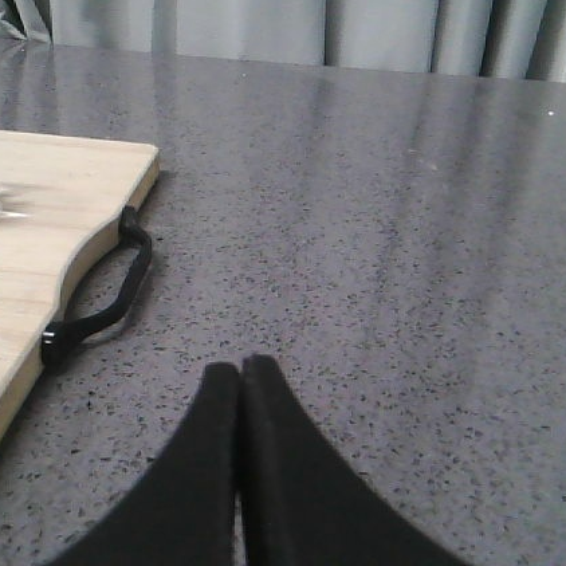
- Which way should the camera pan to push the black handle at (61, 337) out of the frame as quickly as possible: right or left? Format: JSON
- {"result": "right"}
- To bring the black handle at (61, 337) to the middle of the view, should the viewport pan left or right? Format: JSON
- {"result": "left"}
